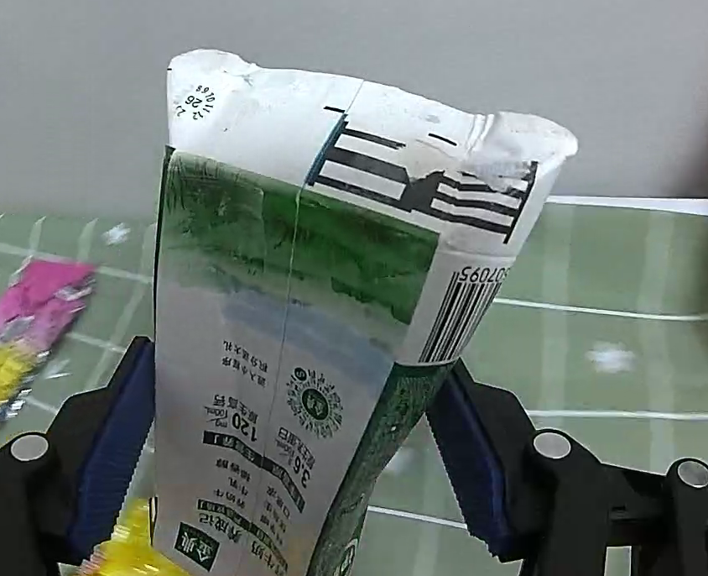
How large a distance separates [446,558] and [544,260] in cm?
13.4

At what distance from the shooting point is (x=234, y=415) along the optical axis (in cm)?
10.1

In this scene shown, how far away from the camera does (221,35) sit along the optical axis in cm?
19.9

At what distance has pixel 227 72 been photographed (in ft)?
0.28

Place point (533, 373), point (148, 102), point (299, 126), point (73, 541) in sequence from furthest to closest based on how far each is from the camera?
point (148, 102), point (533, 373), point (299, 126), point (73, 541)

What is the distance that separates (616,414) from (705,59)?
144 mm

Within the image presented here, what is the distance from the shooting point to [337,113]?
0.262 feet

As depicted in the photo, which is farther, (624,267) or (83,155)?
(83,155)

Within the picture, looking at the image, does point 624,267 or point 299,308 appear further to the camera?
point 624,267

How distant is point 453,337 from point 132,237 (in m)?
0.27

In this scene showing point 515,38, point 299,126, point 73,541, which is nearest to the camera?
point 73,541

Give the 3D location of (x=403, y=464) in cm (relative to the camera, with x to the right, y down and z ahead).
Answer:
(2.3, 7.8, 21.8)

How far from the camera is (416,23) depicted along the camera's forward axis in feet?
0.59

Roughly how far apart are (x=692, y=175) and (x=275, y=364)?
0.21m

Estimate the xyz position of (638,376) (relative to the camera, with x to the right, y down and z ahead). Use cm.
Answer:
(11.6, 3.9, 18.7)

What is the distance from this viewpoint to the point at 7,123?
10.39 inches

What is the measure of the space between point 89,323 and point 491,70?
0.826 feet

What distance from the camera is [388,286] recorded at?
79mm

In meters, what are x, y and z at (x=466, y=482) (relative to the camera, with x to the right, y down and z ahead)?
(0.021, 0.035, 0.087)

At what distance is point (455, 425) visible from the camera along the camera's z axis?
96 millimetres

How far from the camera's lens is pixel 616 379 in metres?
0.19

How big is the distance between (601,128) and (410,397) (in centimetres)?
16.7

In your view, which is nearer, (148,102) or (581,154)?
(581,154)
